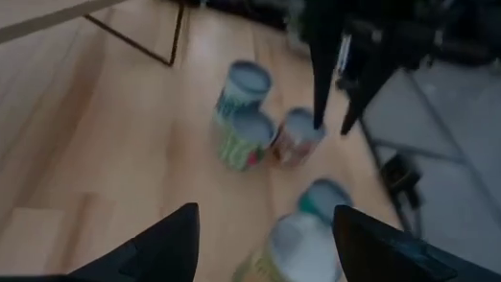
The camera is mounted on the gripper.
The green can seen at column 248, row 129 — how wide is it in reality? No need to be exact. -> 82mm
Looking at this photo, what's the depth of the green can seen at column 248, row 129? No need to be exact. -> 390mm
Give me the direct distance from the green can seen at column 248, row 129 to the smaller blue-grey topped can seen at column 248, row 83. No need to be exact. -> 66mm
